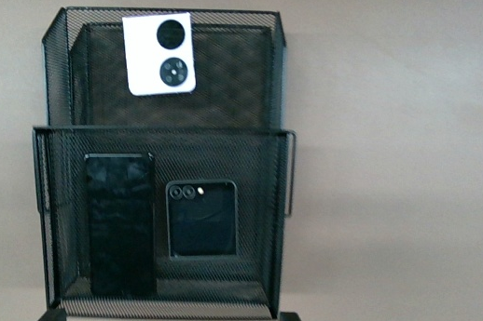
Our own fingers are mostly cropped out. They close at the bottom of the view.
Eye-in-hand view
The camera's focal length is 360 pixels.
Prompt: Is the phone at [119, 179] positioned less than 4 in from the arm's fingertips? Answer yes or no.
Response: No

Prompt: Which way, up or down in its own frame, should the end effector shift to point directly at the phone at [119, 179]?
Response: Up

